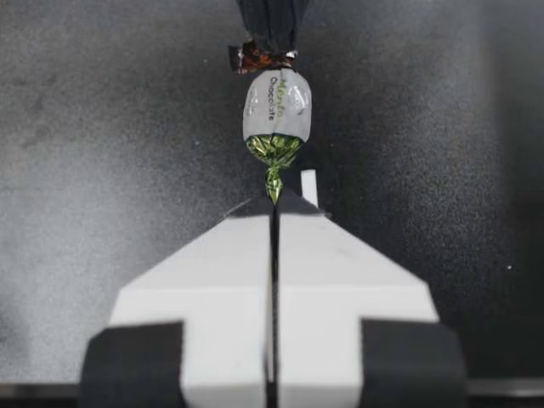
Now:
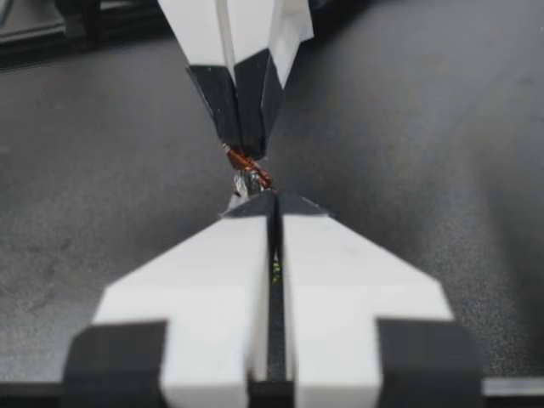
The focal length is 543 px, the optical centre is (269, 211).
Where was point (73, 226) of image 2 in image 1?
[58, 59]
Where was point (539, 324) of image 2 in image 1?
[519, 186]
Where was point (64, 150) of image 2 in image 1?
out of view
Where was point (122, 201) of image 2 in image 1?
[110, 33]
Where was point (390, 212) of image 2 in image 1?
[390, 64]
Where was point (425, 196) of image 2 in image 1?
[427, 50]
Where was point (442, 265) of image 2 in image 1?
[436, 123]
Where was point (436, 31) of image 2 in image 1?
out of view
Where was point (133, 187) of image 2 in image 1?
[120, 18]
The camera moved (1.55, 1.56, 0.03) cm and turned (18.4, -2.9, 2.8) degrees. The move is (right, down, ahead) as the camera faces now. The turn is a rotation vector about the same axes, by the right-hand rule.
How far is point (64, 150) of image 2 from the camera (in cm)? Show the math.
Match in image 1: out of view, so can't triangulate
Depth ≈ 47.2 cm
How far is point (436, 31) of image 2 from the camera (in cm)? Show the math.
Match in image 1: out of view, so can't triangulate
Depth ≈ 48.9 cm
